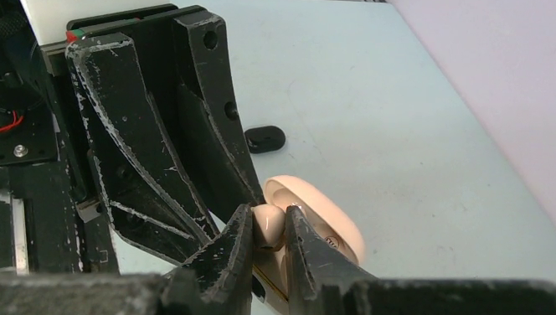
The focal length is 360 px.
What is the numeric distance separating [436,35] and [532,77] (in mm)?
227

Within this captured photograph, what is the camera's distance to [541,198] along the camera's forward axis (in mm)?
663

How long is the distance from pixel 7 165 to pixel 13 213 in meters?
0.061

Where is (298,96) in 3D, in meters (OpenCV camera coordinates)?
(0.034, -0.102, 0.617)

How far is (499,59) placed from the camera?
698 mm

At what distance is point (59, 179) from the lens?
1.350 ft

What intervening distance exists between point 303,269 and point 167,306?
0.051 m

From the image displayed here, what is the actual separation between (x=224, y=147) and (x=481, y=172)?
62.9cm

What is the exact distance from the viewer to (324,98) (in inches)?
24.96

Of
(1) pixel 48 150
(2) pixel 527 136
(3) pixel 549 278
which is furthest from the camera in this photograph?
(2) pixel 527 136

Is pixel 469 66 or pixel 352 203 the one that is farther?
pixel 469 66

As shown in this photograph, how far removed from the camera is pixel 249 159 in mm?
173

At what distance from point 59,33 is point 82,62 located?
0.029 m

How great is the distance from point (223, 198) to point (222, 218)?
1.6 centimetres

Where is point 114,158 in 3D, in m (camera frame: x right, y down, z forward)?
(-0.072, 0.001, 0.157)

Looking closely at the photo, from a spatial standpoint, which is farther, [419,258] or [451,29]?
[451,29]

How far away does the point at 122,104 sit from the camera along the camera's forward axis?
13.5 centimetres

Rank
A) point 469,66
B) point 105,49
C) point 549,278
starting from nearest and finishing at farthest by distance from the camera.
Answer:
point 105,49 < point 549,278 < point 469,66

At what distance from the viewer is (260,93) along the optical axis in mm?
593

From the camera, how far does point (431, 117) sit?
2.298ft

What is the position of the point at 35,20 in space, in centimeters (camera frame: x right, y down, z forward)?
(-9.1, -5.1, 13.3)

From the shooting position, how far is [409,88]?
2.392 feet

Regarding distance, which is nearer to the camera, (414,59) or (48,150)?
(48,150)
